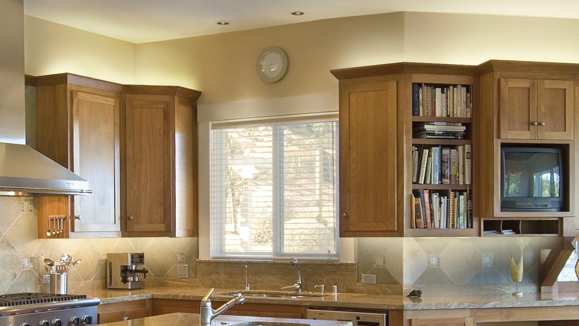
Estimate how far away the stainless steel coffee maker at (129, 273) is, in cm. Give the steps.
Edges: (107, 271), (148, 271)
Physical size ~ 30.1 cm
Size in the image = 148 - 107 = 41 px
Focal length ~ 800 px
Depth = focal length * physical size / size in the image = 800 * 30.1 / 41 = 587.3 cm
